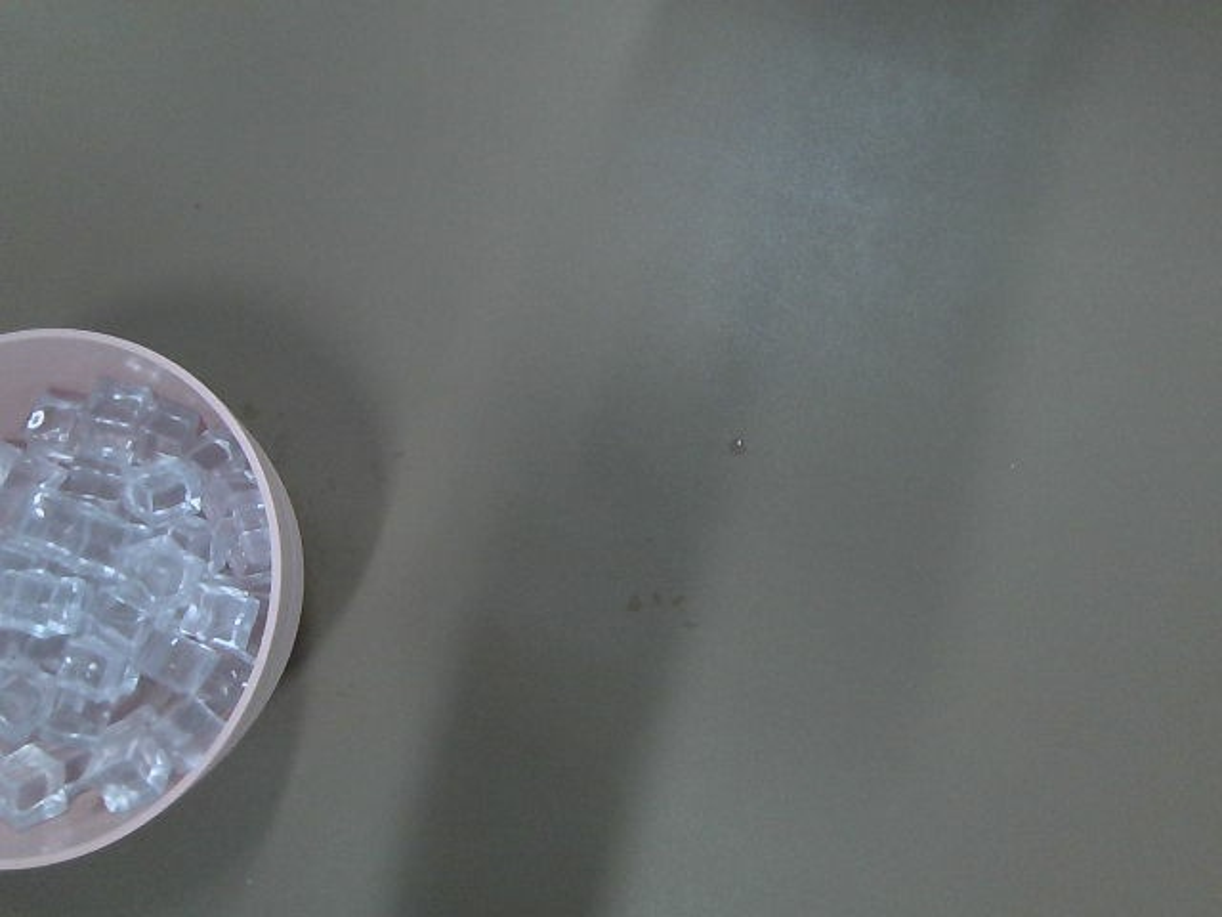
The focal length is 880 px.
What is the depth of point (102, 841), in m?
0.311
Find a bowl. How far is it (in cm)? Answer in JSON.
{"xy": [48, 358], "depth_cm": 36.0}
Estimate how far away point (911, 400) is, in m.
0.415
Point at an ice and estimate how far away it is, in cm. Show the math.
Location: (31, 774)
Opposite edges: (33, 746), (33, 824)
Size in pixels = 824 - 746 = 78 px
Real size ≈ 3.0 cm
Depth = focal length · real size / size in pixels = 880 · 3.0 / 78 = 33.8 cm
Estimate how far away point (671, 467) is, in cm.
41.7
